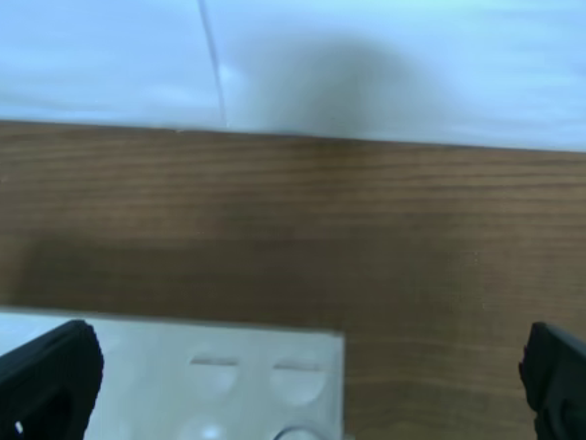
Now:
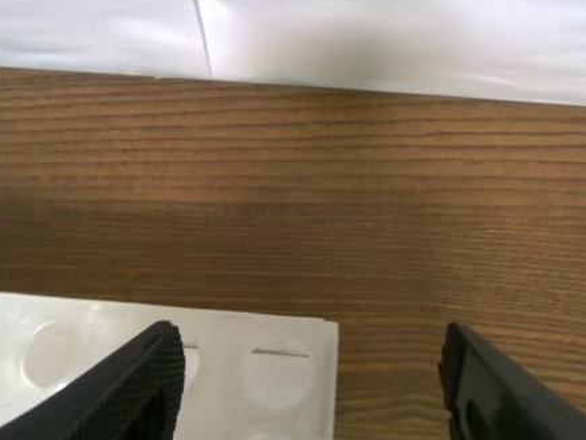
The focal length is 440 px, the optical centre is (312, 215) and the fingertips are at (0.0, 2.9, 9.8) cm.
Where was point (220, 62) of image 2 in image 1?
[233, 117]
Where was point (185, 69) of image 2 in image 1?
[203, 123]
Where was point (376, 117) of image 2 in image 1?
[368, 163]
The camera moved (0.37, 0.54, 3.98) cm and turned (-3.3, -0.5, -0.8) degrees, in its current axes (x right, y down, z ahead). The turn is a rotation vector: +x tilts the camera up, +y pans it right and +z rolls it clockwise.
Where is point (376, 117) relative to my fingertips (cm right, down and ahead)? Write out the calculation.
Same point in image 1: (368, 163)
Lens distortion: small
Without the rotation = (368, 163) rotated by (3.3, 0.5, 0.8) degrees = (373, 138)
Disparity in y = 138 - 117 = 21 px
Pixels from centre = 138 - 215 = -77 px
Depth = (focal length * move down - pixels from centre * move ahead) / disparity = (440 * 0.54 - (-77) * 3.98) / 21 = (237.6 - (-306.46)) / 21 = 544.06 / 21 = 25.9 cm
Right of the camera = (x - centre x) * depth / focal length = (376 - 312) * 25.9 / 440 = 3.8 cm
Down from the camera = (y - centre y) * depth / focal length = (117 - 215) * 25.9 / 440 = -5.8 cm
From the fingertips = (right, down, depth) - fingertips = (3.8, -5.8, 25.9) - (0.0, 2.9, 9.8) = (3.8, -8.7, 16.1) cm
Between the fingers? no
